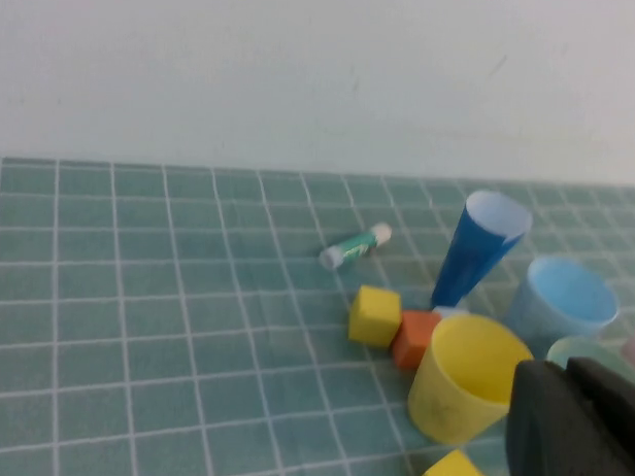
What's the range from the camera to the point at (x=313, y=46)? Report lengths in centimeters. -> 60
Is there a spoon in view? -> No.
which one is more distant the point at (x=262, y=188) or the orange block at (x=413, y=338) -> point at (x=262, y=188)
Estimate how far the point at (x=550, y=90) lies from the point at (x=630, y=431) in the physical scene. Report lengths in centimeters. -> 68
